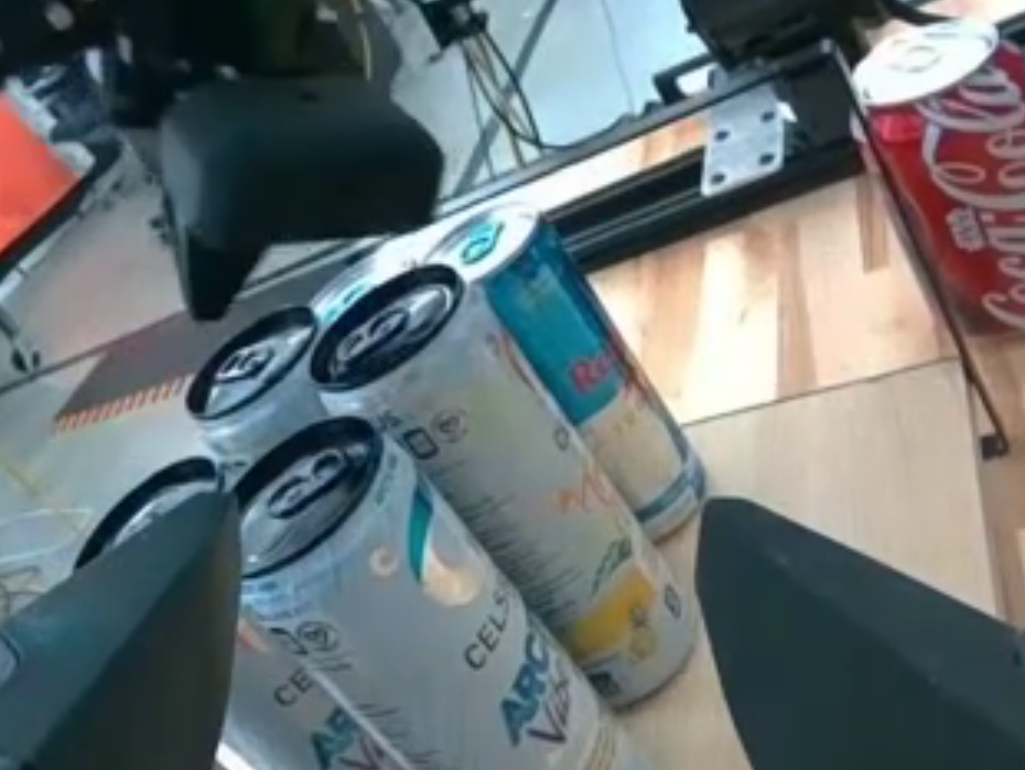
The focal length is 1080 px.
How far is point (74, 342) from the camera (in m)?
4.454
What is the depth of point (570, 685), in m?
0.298
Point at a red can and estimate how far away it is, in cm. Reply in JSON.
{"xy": [970, 150], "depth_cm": 39.1}
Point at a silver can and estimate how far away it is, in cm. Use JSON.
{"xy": [507, 256], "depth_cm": 36.2}
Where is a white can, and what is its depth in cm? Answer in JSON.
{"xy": [418, 365], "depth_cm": 29.8}
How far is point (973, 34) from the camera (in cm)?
39.6
